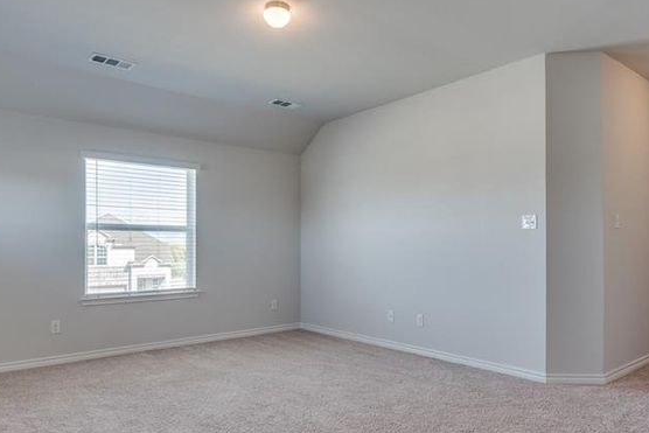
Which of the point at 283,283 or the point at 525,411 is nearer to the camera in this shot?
the point at 525,411

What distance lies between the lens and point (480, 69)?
441cm

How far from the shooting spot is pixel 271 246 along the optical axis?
20.8ft

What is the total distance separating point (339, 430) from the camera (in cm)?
294

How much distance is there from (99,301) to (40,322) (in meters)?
0.56

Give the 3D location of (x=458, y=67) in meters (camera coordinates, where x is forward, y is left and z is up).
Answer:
(4.36, -1.17, 1.30)

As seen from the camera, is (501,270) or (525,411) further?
(501,270)

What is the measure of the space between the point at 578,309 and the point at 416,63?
2466 mm

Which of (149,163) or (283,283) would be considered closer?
(149,163)

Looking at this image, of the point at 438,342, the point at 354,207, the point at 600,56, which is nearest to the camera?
the point at 600,56

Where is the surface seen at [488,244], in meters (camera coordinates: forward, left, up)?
(4.41, -1.48, -0.26)

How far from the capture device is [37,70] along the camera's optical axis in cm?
419

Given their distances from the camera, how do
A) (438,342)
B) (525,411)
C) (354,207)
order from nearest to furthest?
(525,411) < (438,342) < (354,207)

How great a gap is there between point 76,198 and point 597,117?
4818mm

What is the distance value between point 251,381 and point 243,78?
2.73m

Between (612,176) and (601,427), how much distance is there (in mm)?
2123

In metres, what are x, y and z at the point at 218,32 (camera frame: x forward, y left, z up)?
(3.60, 0.77, 1.33)

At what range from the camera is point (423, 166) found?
16.5 ft

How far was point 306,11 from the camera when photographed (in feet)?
10.8

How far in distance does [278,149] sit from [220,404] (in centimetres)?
372

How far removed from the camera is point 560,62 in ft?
13.3

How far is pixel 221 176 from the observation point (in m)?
5.95

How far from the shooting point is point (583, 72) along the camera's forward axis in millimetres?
4046
